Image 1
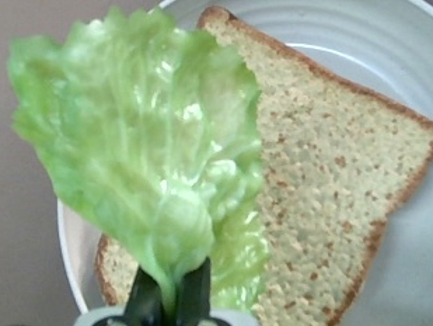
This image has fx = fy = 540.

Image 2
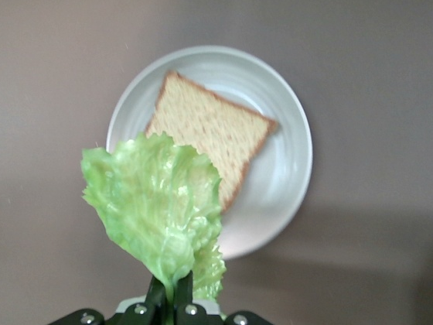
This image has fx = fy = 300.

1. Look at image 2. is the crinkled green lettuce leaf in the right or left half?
Left
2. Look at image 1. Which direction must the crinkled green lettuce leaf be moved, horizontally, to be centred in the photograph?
Right
